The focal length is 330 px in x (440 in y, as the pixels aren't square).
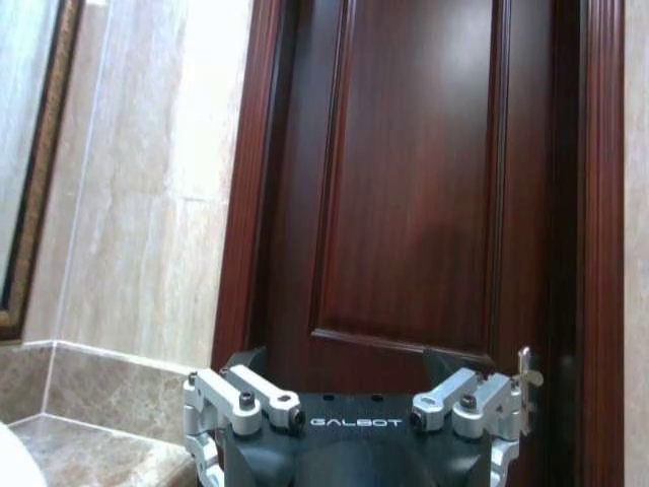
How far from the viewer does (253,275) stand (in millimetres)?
720

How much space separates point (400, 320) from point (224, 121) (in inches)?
21.48

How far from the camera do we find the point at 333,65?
871 millimetres

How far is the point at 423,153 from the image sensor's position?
32.32 inches

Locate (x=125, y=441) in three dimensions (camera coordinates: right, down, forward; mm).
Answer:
(-408, 294, 658)

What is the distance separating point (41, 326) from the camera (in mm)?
708

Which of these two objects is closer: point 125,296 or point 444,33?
point 125,296

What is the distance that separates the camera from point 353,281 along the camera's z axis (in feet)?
2.624

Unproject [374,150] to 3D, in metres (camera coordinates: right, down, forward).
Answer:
(0.114, -0.181, 0.833)

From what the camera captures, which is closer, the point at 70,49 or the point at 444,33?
the point at 70,49

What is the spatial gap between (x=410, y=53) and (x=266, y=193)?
0.465 metres

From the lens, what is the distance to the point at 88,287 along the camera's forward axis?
752 mm

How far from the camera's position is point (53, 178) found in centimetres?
69.9

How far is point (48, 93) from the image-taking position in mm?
698

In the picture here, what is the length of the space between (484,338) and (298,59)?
27.57 inches

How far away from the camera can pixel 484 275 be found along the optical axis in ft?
2.537

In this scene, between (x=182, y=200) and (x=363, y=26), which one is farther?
(x=363, y=26)

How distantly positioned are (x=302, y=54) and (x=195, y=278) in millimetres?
515

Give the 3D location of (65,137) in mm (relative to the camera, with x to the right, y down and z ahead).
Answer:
(-609, -188, 760)

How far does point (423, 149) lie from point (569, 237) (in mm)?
348

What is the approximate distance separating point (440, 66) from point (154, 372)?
865 millimetres
